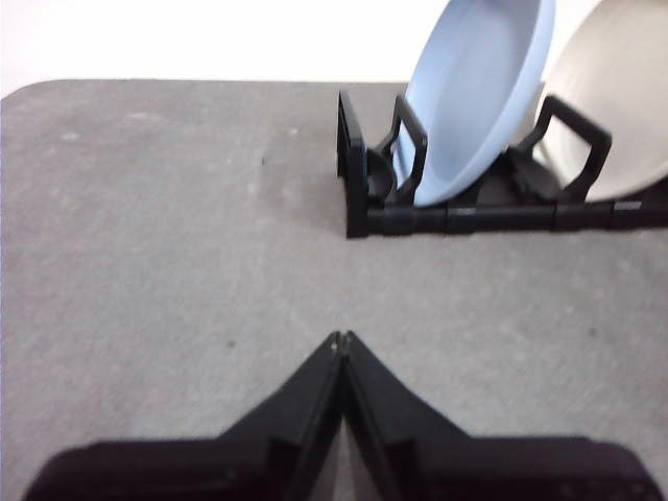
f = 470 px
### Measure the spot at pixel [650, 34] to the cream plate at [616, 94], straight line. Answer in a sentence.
The Euclidean distance from the spot at pixel [650, 34] to the cream plate at [616, 94] measures 5.1 cm.

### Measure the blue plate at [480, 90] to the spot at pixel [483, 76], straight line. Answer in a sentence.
The Euclidean distance from the blue plate at [480, 90] to the spot at pixel [483, 76] measures 1.0 cm.

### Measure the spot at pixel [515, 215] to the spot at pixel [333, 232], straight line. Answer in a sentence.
The Euclidean distance from the spot at pixel [515, 215] to the spot at pixel [333, 232] measures 14.2 cm.

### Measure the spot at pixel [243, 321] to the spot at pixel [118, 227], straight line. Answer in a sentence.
The Euclidean distance from the spot at pixel [243, 321] to the spot at pixel [118, 227] measures 14.7 cm.

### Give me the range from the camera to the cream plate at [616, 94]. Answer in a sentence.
Along the camera's viewing axis, the cream plate at [616, 94] is 41.2 cm out.

